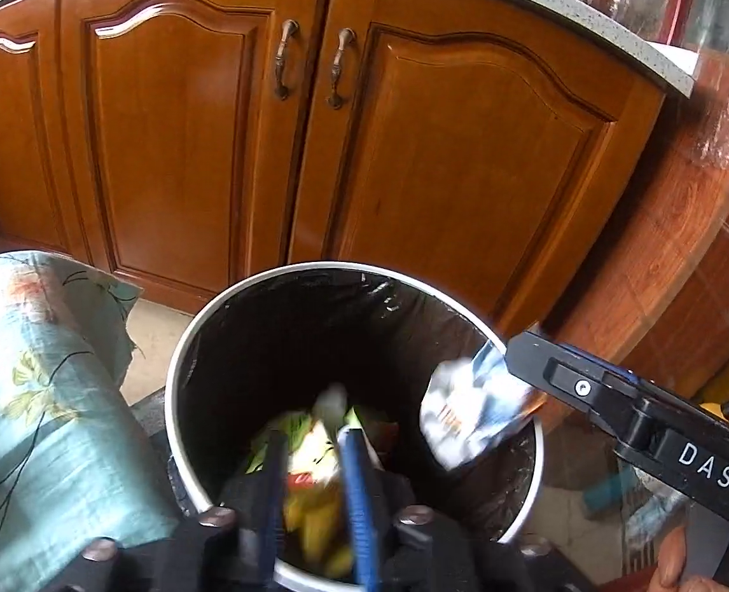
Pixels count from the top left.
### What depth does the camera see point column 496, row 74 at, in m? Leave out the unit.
0.424

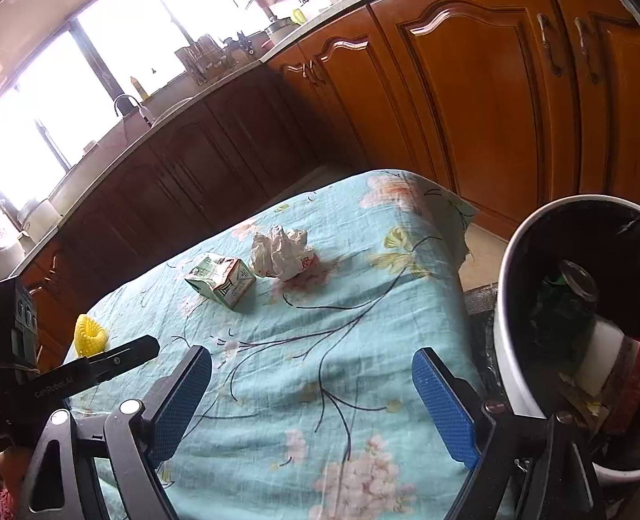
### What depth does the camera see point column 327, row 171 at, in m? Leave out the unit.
1.491

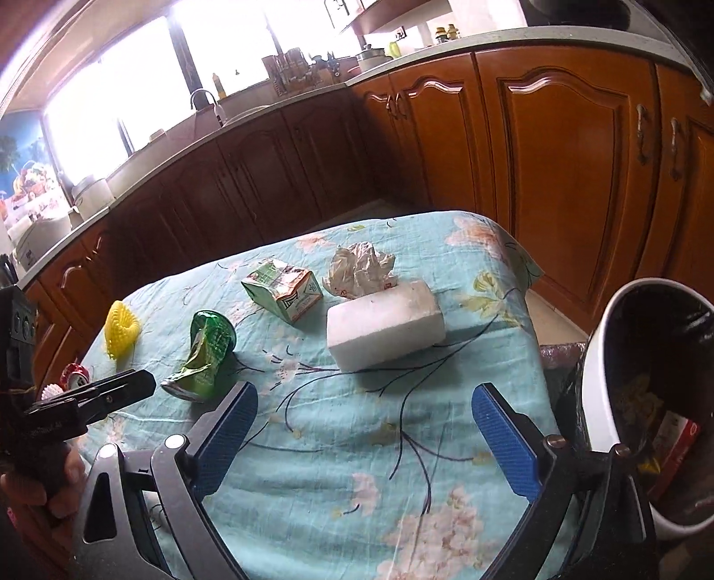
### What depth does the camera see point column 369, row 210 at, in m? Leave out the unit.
1.451

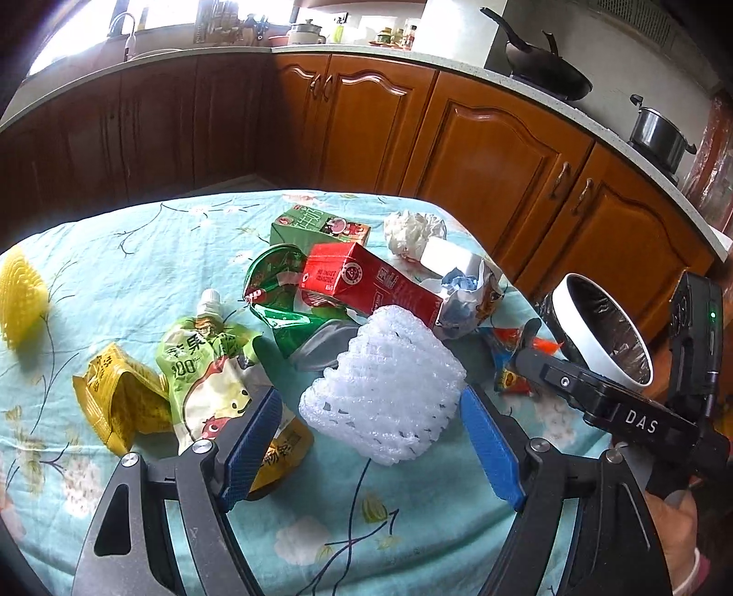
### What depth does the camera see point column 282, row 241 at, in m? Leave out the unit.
0.270

